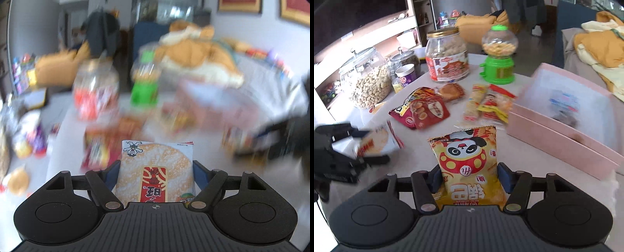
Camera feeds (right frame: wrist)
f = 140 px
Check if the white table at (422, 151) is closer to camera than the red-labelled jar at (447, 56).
yes

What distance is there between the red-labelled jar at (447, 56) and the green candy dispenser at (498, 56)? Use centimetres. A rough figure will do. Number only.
12

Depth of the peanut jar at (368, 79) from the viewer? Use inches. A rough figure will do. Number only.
22

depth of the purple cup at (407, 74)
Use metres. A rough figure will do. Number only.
0.49

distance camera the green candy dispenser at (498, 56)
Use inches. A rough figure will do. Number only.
12

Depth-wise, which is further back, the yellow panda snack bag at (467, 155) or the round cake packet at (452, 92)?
round cake packet

